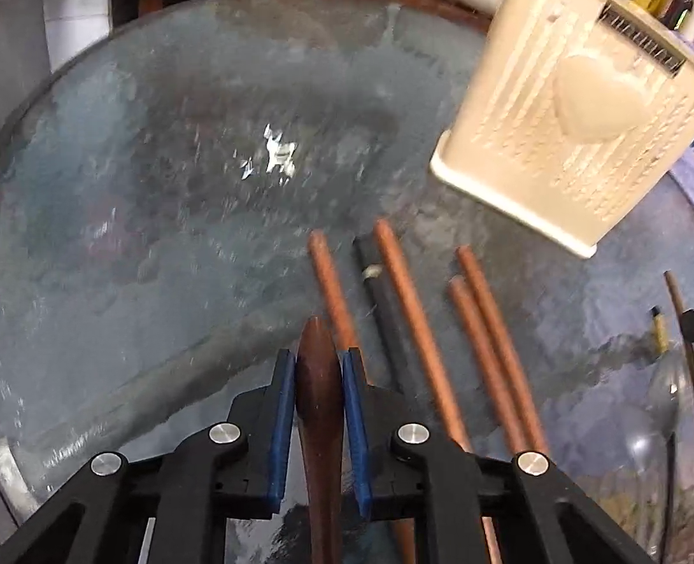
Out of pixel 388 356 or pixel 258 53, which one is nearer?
pixel 388 356

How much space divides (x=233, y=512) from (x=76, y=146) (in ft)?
0.749

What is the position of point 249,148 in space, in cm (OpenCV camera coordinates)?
(-5.8, -8.0, 21.9)

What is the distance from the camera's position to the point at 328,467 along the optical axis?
0.106 metres

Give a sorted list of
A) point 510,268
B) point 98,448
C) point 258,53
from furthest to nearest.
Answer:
point 258,53 → point 510,268 → point 98,448

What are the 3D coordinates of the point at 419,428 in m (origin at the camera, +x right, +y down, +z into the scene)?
(0.016, 0.033, 0.082)

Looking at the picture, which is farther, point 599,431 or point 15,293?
point 599,431

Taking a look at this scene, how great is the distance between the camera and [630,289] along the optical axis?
0.786ft

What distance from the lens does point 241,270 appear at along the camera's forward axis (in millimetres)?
172

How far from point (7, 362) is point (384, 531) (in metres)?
0.166

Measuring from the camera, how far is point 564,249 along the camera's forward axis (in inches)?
9.46

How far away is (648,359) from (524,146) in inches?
6.64

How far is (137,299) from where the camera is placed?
0.492ft

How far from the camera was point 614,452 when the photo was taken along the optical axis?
0.161 m

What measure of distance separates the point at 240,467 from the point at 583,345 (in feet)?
0.664

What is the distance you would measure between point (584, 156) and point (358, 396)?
193mm

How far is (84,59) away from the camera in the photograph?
9.62 inches

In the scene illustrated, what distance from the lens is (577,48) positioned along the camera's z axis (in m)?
0.145

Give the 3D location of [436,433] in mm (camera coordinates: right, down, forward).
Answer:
(20, 34, 81)

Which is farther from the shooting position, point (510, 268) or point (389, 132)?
point (389, 132)

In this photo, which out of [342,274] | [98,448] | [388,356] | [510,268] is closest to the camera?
[98,448]

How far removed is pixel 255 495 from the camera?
0.216 feet

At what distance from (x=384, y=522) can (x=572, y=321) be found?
6.18 inches
